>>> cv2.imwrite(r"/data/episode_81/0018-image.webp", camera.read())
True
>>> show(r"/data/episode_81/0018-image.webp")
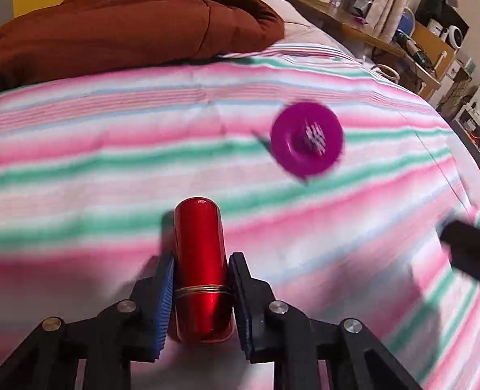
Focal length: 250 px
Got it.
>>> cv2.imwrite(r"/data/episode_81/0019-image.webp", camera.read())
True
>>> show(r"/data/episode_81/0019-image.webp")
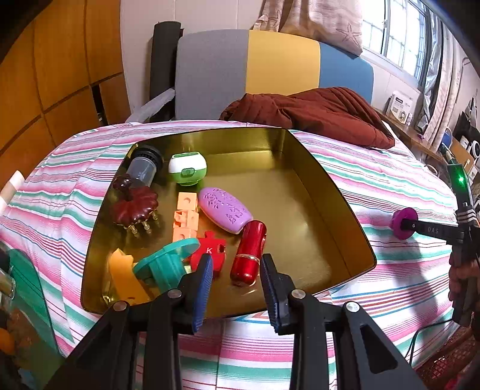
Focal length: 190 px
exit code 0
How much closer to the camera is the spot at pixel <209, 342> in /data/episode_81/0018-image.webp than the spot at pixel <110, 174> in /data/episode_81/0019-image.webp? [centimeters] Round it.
20 cm
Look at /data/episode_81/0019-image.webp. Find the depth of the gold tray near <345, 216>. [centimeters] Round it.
About 18 cm
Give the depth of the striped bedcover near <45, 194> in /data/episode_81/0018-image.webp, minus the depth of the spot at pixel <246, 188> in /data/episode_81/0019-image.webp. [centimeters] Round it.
-15 cm
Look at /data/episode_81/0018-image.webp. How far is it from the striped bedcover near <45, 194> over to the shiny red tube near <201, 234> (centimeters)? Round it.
About 10 cm
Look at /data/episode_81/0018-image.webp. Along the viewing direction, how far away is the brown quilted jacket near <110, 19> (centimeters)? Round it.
About 17 cm
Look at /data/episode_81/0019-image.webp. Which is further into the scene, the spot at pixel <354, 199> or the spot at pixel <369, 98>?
The spot at pixel <369, 98>
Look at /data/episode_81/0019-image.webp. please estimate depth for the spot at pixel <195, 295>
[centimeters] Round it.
About 8 cm
